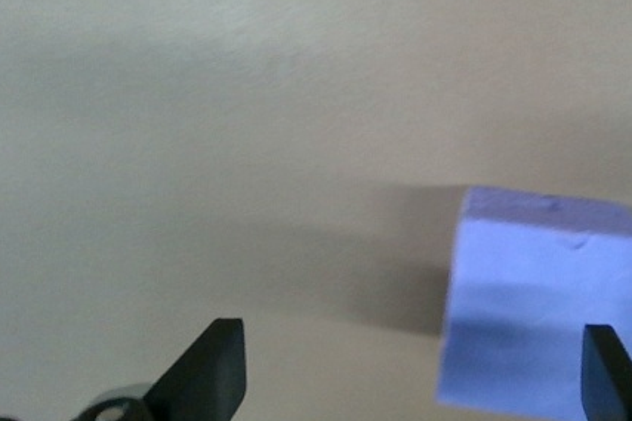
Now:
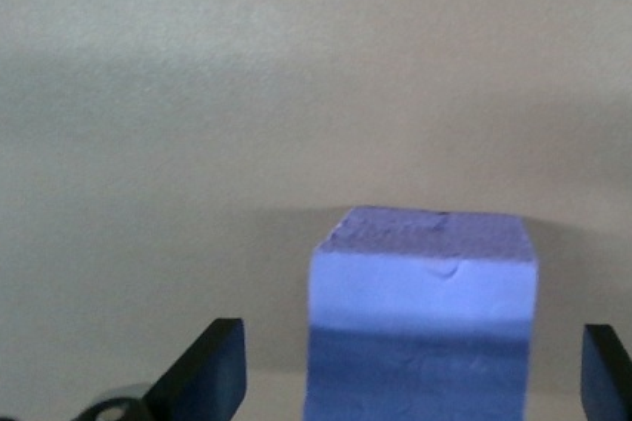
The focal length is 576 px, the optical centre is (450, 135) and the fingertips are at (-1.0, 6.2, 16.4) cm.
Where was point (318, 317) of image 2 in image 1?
[462, 276]
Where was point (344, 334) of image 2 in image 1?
[481, 292]
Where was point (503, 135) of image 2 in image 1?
[610, 131]
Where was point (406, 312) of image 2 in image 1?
[537, 277]
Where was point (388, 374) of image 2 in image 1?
[517, 331]
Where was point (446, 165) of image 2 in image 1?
[555, 154]
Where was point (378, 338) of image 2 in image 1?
[511, 299]
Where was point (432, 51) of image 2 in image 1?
[550, 51]
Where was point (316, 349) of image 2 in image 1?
[456, 304]
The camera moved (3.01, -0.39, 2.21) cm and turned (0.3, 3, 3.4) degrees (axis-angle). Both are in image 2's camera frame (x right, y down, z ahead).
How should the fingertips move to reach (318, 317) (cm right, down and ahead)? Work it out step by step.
Same point in image 1: (462, 276)
Lens distortion: small
With the camera's turn undone = (462, 276) rotated by (-0.3, -3, -3.4) degrees = (440, 279)
Disparity in x = 440 - 318 = 122 px
Pixels from centre = 440 - 450 = -10 px
Depth = (focal length × move right - pixels from centre × move ahead) / disparity = (576 × 3.01 - (-10) × 2.21) / 122 = (1733.76 - (-22.1)) / 122 = 1755.86 / 122 = 14.4 cm
Right of the camera = (x - centre x) × depth / focal length = (318 - 450) × 14.4 / 576 = -3.3 cm
Down from the camera = (y - centre y) × depth / focal length = (317 - 135) × 14.4 / 576 = 4.6 cm
Offset = (right, down, depth) - fingertips = (-3.3, 4.6, 14.4) - (-1.0, 6.2, 16.4) = (-2.3, -1.6, -2.0) cm
If I closed now, would that point be between the fingertips? no
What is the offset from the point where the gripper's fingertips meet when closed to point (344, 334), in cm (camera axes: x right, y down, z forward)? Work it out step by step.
Same point in image 1: (481, 292)
Lens distortion: small
With the camera's turn undone = (481, 292) rotated by (-0.3, -3, -3.4) degrees = (460, 294)
Disparity in x = 460 - 344 = 116 px
Pixels from centre = 460 - 450 = 10 px
Depth = (focal length × move right - pixels from centre × move ahead) / disparity = (576 × 3.01 - 10 × 2.21) / 116 = (1733.76 - 22.1) / 116 = 1711.66 / 116 = 14.8 cm
Right of the camera = (x - centre x) × depth / focal length = (344 - 450) × 14.8 / 576 = -2.7 cm
Down from the camera = (y - centre y) × depth / focal length = (334 - 135) × 14.8 / 576 = 5.1 cm
Offset = (right, down, depth) - fingertips = (-2.7, 5.1, 14.8) - (-1.0, 6.2, 16.4) = (-1.7, -1.1, -1.6) cm
If I closed now, would that point be between the fingertips? maybe
